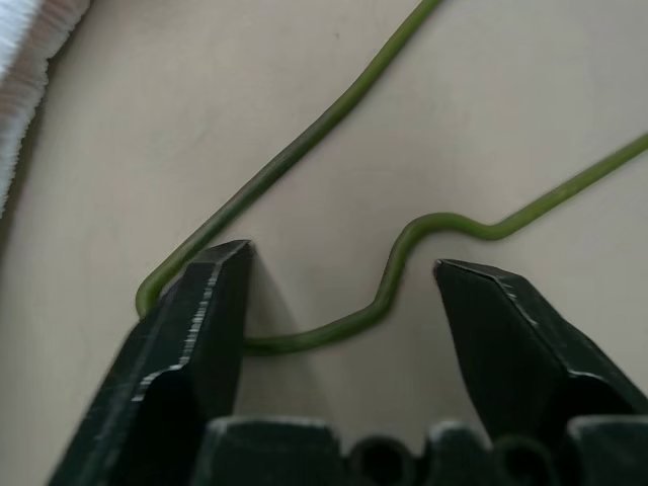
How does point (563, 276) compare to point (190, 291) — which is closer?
point (190, 291)

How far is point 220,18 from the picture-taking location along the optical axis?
10.7 centimetres

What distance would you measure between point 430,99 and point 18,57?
10.3 cm

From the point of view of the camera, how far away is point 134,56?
106 millimetres

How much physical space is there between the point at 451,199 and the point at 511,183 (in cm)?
1.8

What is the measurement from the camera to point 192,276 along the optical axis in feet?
0.263

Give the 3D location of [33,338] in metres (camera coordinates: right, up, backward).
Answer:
(-0.071, -0.024, -0.099)

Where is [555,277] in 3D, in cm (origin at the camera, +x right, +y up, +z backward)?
(6.4, -1.0, -10.7)

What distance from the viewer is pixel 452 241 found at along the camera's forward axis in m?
0.107

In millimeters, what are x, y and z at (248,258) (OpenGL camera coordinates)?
(-18, -4, -102)

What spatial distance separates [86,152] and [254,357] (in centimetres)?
6.9

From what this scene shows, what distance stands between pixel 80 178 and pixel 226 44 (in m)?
0.052

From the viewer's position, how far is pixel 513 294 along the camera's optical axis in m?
0.072

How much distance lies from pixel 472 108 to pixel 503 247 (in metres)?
0.039

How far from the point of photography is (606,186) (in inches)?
4.41

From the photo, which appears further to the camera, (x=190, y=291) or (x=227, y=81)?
(x=227, y=81)

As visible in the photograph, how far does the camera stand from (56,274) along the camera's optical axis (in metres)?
0.100

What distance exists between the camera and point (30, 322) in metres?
0.099

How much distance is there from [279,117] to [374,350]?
0.214 feet

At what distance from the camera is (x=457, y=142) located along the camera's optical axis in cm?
10.9

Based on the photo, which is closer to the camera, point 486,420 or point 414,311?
point 486,420
